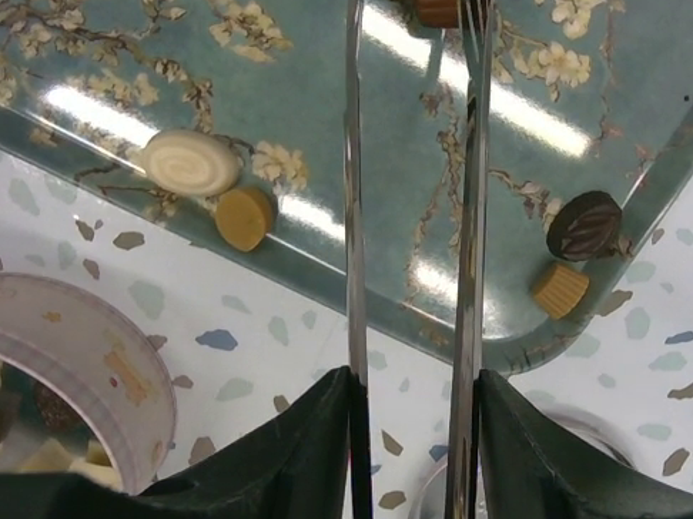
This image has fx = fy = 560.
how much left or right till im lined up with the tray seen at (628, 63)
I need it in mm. right by 91 millimeters
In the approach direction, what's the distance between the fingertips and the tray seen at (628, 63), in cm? 15 centimeters
